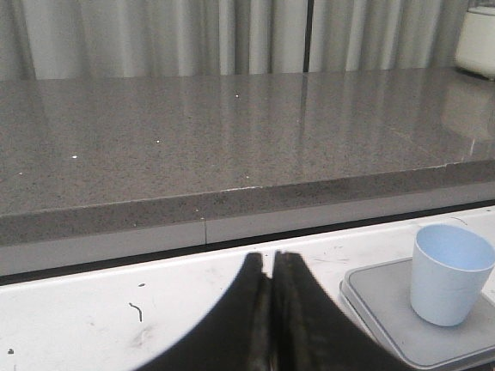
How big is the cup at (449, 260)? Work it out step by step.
Physical size ≈ 10.1 cm
Opposite edges: (421, 316), (466, 229)
Size in pixels = √((466 − 421)² + (316 − 229)²) = 98 px
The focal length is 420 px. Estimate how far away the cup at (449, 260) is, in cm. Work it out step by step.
Distance from the camera = focal length × physical size / size in pixels = 420 × 10.1 / 98 = 43.3 cm
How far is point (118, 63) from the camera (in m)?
1.071
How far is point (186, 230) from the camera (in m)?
0.575
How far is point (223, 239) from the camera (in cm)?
60.3
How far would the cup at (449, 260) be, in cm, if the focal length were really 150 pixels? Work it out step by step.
Distance from the camera = focal length × physical size / size in pixels = 150 × 10.1 / 98 = 15.5 cm
